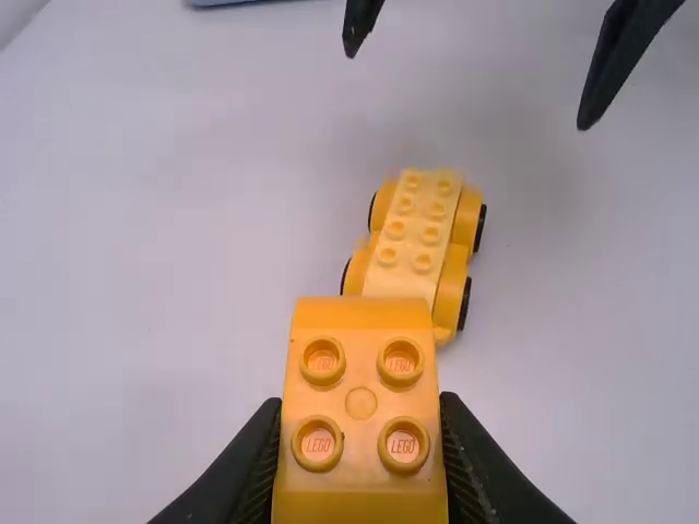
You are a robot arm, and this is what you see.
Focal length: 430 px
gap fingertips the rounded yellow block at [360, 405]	1 centimeter
